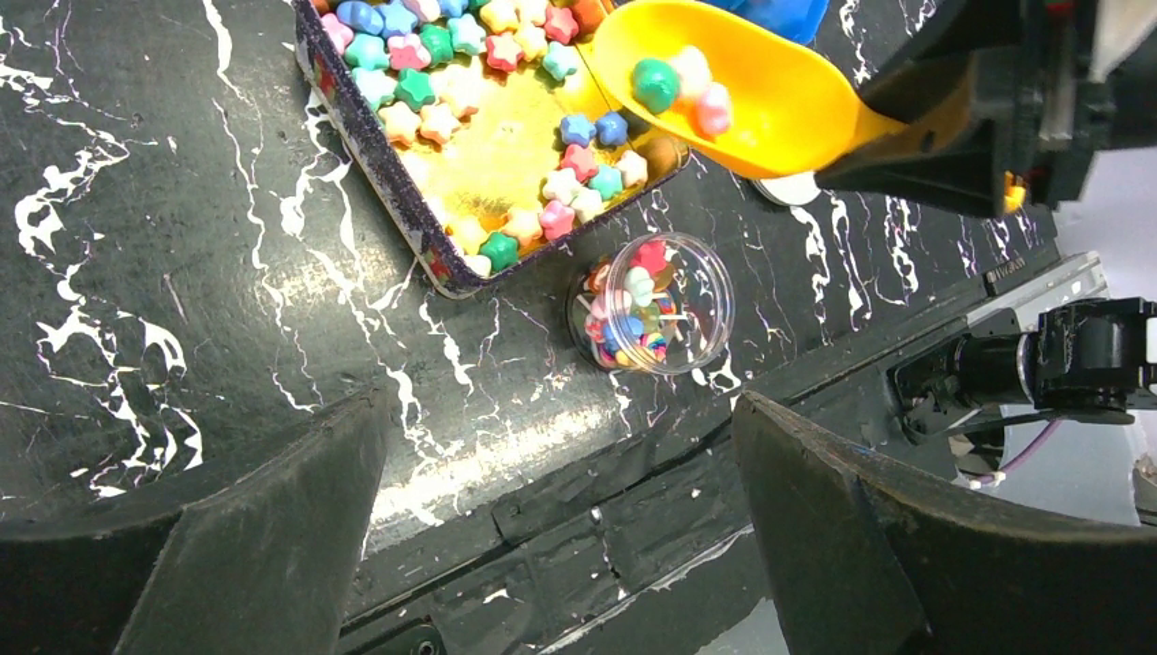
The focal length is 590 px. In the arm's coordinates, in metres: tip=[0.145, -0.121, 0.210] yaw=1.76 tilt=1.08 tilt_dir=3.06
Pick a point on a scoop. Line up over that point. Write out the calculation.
Scoop: pixel (805, 122)
Spot straight below the gripper: (403, 409)
Gap right in the image ≈ 0.147 m
Gap up in the image ≈ 0.132 m
Image right, in the arm's axes = (cos(yaw), sin(yaw)) = (cos(1.76), sin(1.76)) = (-0.188, 0.982)
Image up, in the arm's axes = (-sin(yaw), cos(yaw)) = (-0.982, -0.188)
Move = gap right · image right + gap up · image up = 0.147 · (-0.188, 0.982) + 0.132 · (-0.982, -0.188) = (-0.157, 0.120) m
Goal = tip + move = (0.145, -0.121) + (-0.157, 0.120) = (-0.012, -0.001) m
Distance to move = √((-0.157)² + 0.120²) = 0.198 m
Lined up to begin with (within 0.02 m)? 0.198 ≥ 0.02, so no
